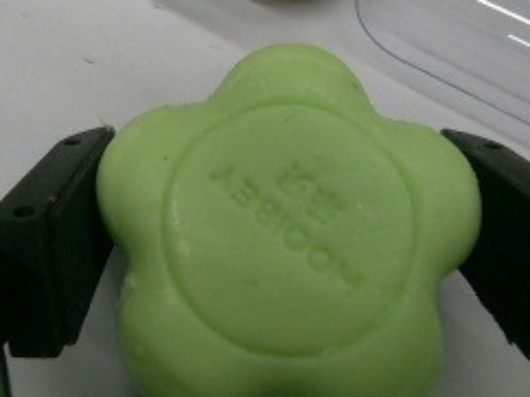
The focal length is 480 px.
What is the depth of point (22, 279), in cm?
6.6
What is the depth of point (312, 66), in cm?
7.6
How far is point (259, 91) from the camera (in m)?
0.07
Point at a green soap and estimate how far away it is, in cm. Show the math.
Location: (290, 202)
Endpoints: (108, 225), (478, 225)
Apparent size = 478 - 108 = 370 px
True size ~ 5.6 cm
Depth = focal length * true size / apparent size = 480 * 5.6 / 370 = 7.3 cm
